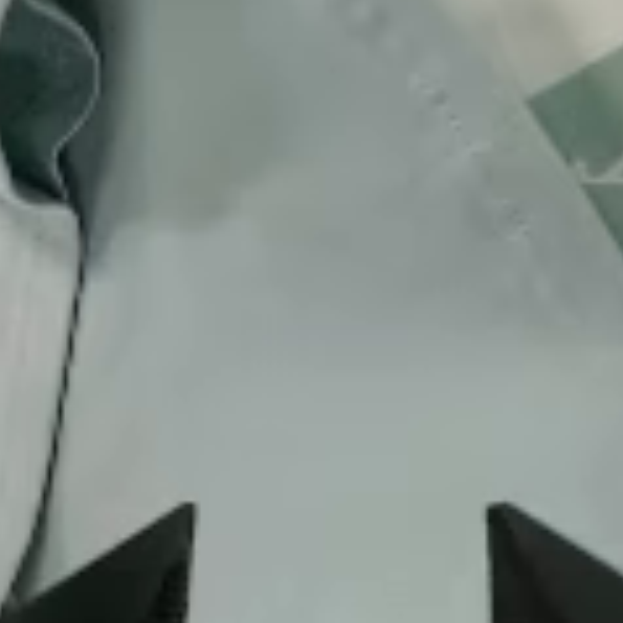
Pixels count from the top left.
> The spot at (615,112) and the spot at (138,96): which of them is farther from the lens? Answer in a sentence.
In this photo, of the spot at (615,112) and the spot at (138,96), the more distant one is the spot at (138,96).
